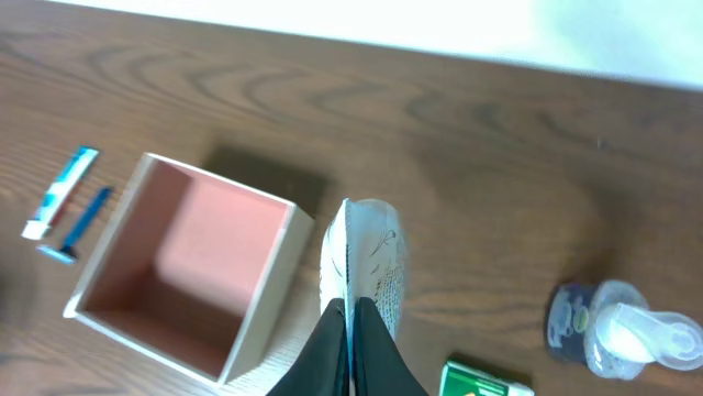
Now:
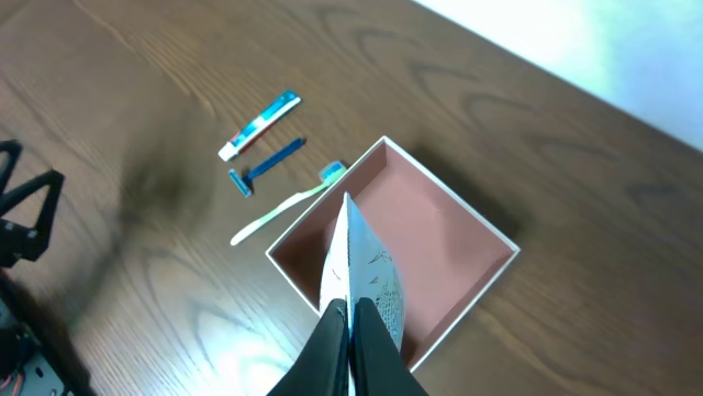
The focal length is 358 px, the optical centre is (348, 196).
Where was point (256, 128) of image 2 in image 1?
[56, 194]
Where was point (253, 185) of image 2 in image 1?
[75, 251]
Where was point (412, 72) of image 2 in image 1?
[191, 82]
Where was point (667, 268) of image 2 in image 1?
[456, 163]
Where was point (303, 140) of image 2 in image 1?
[110, 187]
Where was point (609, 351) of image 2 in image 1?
[433, 257]
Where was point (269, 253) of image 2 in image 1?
[76, 311]
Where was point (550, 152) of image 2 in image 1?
[332, 104]
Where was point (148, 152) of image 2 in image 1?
out of view
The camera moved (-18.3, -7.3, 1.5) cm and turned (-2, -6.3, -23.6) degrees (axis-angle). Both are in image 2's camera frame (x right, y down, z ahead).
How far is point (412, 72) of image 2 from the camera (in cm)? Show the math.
Match in image 1: (191, 82)
Lens distortion: small
Corrected for the turn = (191, 82) rotated by (2, 6.3, 23.6) degrees = (292, 28)
Disparity in x = 292 - 412 = -120 px
Pixels from centre = 292 - 348 = -56 px
Depth = (focal length × move right - pixels from centre × move ahead) / disparity = (358 × (-18.3) - (-56) × 1.5) / (-120) = (-6551.4 - (-84)) / (-120) = -6467.4 / (-120) = 53.9 cm
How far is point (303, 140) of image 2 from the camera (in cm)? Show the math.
Match in image 1: (110, 187)
Lens distortion: small
Corrected for the turn = (110, 187) rotated by (2, 6.3, 23.6) degrees = (185, 94)
Disparity in x = 185 - 303 = -118 px
Pixels from centre = 185 - 348 = -163 px
Depth = (focal length × move right - pixels from centre × move ahead) / disparity = (358 × (-18.3) - (-163) × 1.5) / (-118) = (-6551.4 - (-244.5)) / (-118) = -6306.9 / (-118) = 53.4 cm
